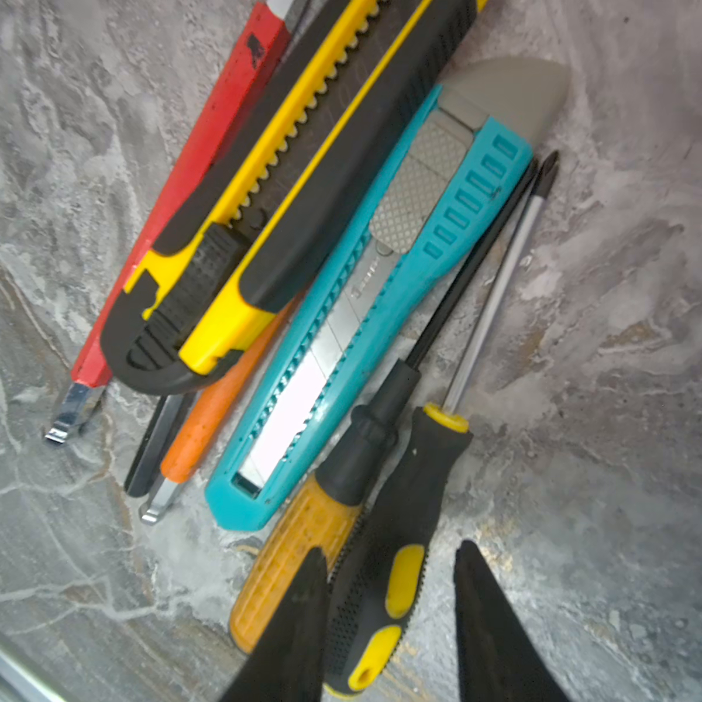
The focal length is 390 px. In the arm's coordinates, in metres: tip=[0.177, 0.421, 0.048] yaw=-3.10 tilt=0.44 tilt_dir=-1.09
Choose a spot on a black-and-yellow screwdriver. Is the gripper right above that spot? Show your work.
Black-and-yellow screwdriver: at (413, 486)
Spot straight below the gripper: (388, 534)
Gap right in the image ≈ 0.005 m
Gap up in the image ≈ 0.012 m
Image right, in the arm's axes = (cos(yaw), sin(yaw)) = (cos(-3.10), sin(-3.10)) = (-0.999, -0.042)
Image up, in the arm's axes = (-sin(yaw), cos(yaw)) = (0.042, -0.999)
Move = gap right * image right + gap up * image up = 0.005 * (-0.999, -0.042) + 0.012 * (0.042, -0.999) = (-0.004, -0.012) m
Goal = tip + move = (0.177, 0.421) + (-0.004, -0.012) = (0.173, 0.409) m
Length of the move = sqrt((-0.004)^2 + (-0.012)^2) = 0.013 m
Lined up (within 0.02 m)? 0.013 < 0.02, so yes
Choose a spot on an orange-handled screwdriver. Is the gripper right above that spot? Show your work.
Orange-handled screwdriver: at (292, 547)
Spot straight below the gripper: (388, 534)
Gap right in the image ≈ -0.029 m
Gap up in the image ≈ -0.007 m
Image right, in the arm's axes = (cos(yaw), sin(yaw)) = (cos(-3.10), sin(-3.10)) = (-0.999, -0.042)
Image up, in the arm's axes = (-sin(yaw), cos(yaw)) = (0.042, -0.999)
Move = gap right * image right + gap up * image up = -0.029 * (-0.999, -0.042) + (-0.007) * (0.042, -0.999) = (0.029, 0.008) m
Goal = tip + move = (0.177, 0.421) + (0.029, 0.008) = (0.206, 0.429) m
Length of the move = sqrt(0.029^2 + 0.008^2) = 0.030 m
Lined up (within 0.02 m)? 0.030 >= 0.02, so no
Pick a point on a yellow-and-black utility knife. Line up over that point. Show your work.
Yellow-and-black utility knife: at (286, 182)
Spot straight below the gripper: (388, 534)
Gap right in the image ≈ -0.028 m
Gap up in the image ≈ 0.090 m
Image right, in the arm's axes = (cos(yaw), sin(yaw)) = (cos(-3.10), sin(-3.10)) = (-0.999, -0.042)
Image up, in the arm's axes = (-sin(yaw), cos(yaw)) = (0.042, -0.999)
Move = gap right * image right + gap up * image up = -0.028 * (-0.999, -0.042) + 0.090 * (0.042, -0.999) = (0.032, -0.089) m
Goal = tip + move = (0.177, 0.421) + (0.032, -0.089) = (0.209, 0.332) m
Length of the move = sqrt(0.032^2 + (-0.089)^2) = 0.095 m
Already lined up (within 0.02 m)? 0.095 >= 0.02, so no
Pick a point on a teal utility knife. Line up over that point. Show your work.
Teal utility knife: at (365, 305)
Spot straight below the gripper: (388, 534)
Gap right in the image ≈ -0.010 m
Gap up in the image ≈ 0.059 m
Image right, in the arm's axes = (cos(yaw), sin(yaw)) = (cos(-3.10), sin(-3.10)) = (-0.999, -0.042)
Image up, in the arm's axes = (-sin(yaw), cos(yaw)) = (0.042, -0.999)
Move = gap right * image right + gap up * image up = -0.010 * (-0.999, -0.042) + 0.059 * (0.042, -0.999) = (0.012, -0.059) m
Goal = tip + move = (0.177, 0.421) + (0.012, -0.059) = (0.189, 0.362) m
Length of the move = sqrt(0.012^2 + (-0.059)^2) = 0.060 m
Already lined up (within 0.02 m)? 0.060 >= 0.02, so no
